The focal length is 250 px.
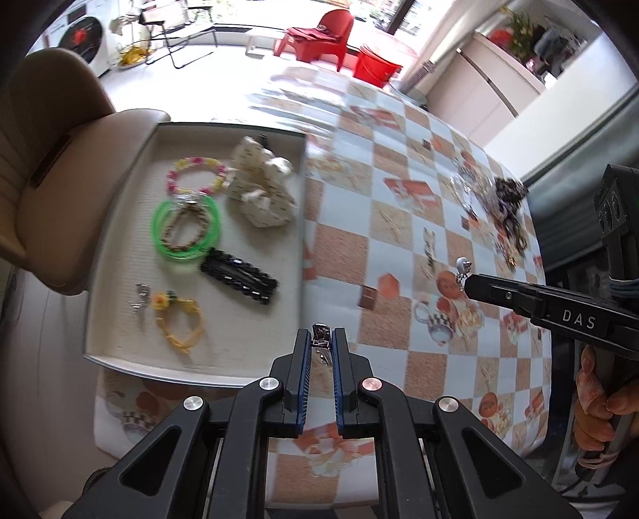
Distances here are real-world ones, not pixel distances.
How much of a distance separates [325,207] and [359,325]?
145mm

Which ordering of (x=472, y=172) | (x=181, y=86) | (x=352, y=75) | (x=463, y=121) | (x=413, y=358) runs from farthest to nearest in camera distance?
(x=352, y=75) > (x=463, y=121) > (x=472, y=172) > (x=181, y=86) > (x=413, y=358)

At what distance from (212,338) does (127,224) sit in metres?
0.164

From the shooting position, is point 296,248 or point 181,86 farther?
point 181,86

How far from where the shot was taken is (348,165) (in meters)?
0.329

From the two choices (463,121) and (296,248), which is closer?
(296,248)

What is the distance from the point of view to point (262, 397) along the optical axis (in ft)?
0.236

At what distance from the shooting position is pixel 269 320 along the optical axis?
0.231m

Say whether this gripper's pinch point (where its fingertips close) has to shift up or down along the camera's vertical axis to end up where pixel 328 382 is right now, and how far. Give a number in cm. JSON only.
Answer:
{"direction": "down", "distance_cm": 7.5}

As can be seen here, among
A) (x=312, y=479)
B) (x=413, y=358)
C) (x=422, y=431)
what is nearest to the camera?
(x=422, y=431)

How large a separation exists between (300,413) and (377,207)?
0.293 meters

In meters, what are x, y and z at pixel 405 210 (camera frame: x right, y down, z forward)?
(0.121, -0.089, 0.333)

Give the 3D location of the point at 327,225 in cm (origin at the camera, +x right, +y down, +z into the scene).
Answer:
(0.6, -5.6, 28.7)

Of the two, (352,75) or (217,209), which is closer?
(217,209)

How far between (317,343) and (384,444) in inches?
2.91

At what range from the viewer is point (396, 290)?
0.286 m

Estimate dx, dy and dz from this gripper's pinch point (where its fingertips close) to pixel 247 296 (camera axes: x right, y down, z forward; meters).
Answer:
(-0.072, -0.013, 0.096)

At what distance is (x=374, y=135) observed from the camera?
37.3 cm

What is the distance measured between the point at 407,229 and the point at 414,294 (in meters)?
0.092

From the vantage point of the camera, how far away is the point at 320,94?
371mm

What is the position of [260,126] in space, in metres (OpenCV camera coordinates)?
(-0.078, -0.185, 0.265)

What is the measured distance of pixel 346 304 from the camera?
26.3 centimetres

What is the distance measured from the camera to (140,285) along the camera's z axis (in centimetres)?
19.9

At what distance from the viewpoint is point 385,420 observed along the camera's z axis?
62 mm

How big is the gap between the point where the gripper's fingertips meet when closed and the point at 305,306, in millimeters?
120

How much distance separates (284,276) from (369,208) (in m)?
0.150

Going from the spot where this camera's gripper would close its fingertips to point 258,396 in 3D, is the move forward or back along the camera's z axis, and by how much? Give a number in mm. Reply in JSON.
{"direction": "back", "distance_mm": 59}
